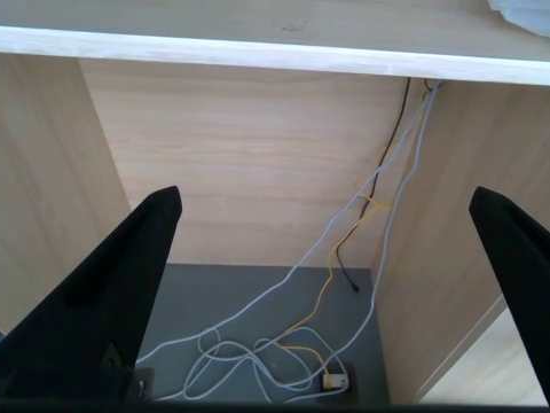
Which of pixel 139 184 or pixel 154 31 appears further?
pixel 139 184

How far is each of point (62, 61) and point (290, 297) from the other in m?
0.851

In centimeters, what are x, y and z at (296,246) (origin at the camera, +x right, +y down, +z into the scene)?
(7.2, 12.9, 122.0)

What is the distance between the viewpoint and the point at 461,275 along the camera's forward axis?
67.6cm

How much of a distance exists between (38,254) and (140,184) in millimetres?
371

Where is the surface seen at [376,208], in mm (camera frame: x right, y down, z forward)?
(293, 8, 1084)

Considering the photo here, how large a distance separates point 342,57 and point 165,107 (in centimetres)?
69.0

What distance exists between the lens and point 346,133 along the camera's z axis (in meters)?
0.919

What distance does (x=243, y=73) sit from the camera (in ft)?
2.722

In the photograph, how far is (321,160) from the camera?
98.0 cm

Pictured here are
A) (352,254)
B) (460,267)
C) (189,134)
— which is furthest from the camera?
(352,254)

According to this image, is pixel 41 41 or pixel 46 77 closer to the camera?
pixel 41 41

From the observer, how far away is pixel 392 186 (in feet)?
3.361

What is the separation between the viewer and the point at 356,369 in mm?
1080

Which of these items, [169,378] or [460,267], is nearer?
[460,267]

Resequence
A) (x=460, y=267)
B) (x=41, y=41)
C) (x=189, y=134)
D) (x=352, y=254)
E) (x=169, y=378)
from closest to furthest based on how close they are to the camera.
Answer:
(x=41, y=41) → (x=460, y=267) → (x=189, y=134) → (x=169, y=378) → (x=352, y=254)

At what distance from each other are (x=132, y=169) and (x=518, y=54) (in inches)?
35.93

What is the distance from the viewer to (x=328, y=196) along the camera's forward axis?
1.068 meters

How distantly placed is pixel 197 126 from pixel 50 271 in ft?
1.391

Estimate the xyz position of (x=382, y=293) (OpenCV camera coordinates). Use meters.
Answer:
(0.326, 0.263, 1.136)

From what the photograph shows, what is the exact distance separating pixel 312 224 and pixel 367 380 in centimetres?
46.8

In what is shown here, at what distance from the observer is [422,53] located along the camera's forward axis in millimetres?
268

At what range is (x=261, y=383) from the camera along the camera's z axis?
41.73 inches
